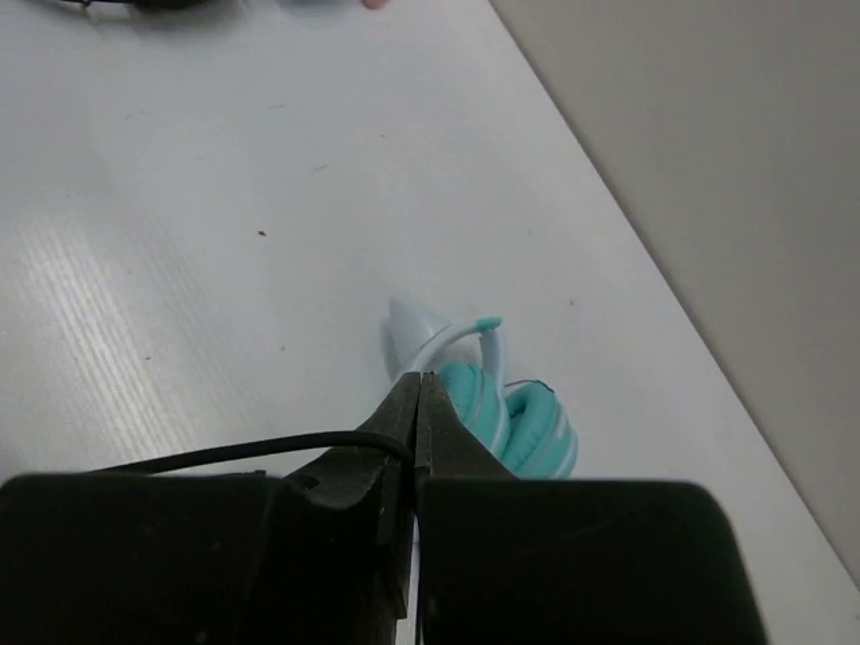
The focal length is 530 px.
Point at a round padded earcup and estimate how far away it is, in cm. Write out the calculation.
Location: (473, 395)
Edge pixels: (459, 362), (500, 451)
Apparent size = sqrt((500 - 459)^2 + (451 - 362)^2) = 98 px
True size: about 6.4 cm
Depth = focal length * true size / apparent size = 530 * 6.4 / 98 = 34.6 cm
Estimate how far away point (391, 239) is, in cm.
44.6
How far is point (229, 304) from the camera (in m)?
0.367
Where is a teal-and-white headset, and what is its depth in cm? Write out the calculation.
Location: (524, 426)
Edge pixels: (390, 304), (576, 450)
Apparent size = sqrt((576 - 390)^2 + (450 - 304)^2) = 236 px
True size: about 16.7 cm
Depth = focal length * true size / apparent size = 530 * 16.7 / 236 = 37.5 cm
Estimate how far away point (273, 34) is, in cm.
46.5
